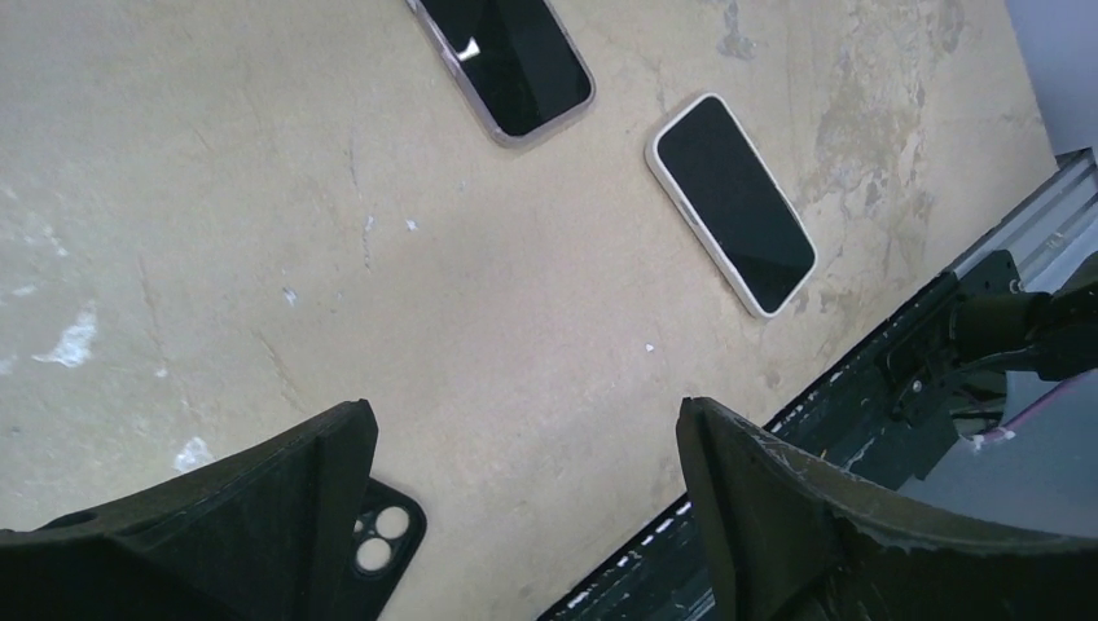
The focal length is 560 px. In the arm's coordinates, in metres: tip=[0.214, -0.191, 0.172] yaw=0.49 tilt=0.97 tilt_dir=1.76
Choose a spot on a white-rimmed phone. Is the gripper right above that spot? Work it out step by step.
White-rimmed phone: at (707, 164)
Spot straight below the gripper: (420, 382)
Gap right in the image ≈ 0.180 m
Gap up in the image ≈ 0.141 m
Image right, in the arm's axes = (cos(yaw), sin(yaw)) = (cos(0.49), sin(0.49)) = (0.882, 0.471)
Image up, in the arm's axes = (-sin(yaw), cos(yaw)) = (-0.471, 0.882)
Move = gap right × image right + gap up × image up = 0.180 × (0.882, 0.471) + 0.141 × (-0.471, 0.882) = (0.092, 0.209) m
Target = tip + move = (0.214, -0.191) + (0.092, 0.209) = (0.306, 0.018) m
Distance to move = √(0.092² + 0.209²) = 0.228 m
Lined up (within 0.02 m)? 0.228 ≥ 0.02, so no
